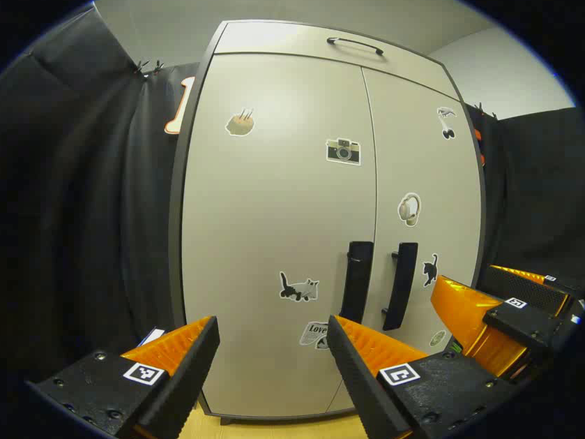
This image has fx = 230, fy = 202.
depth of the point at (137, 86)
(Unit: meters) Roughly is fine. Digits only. 0.59
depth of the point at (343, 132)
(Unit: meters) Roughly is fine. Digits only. 0.28
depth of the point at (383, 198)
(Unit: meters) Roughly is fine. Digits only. 0.29
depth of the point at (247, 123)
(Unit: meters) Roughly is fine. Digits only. 0.27
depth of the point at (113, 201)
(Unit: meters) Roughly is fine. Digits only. 0.59
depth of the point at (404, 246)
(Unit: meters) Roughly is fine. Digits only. 0.25
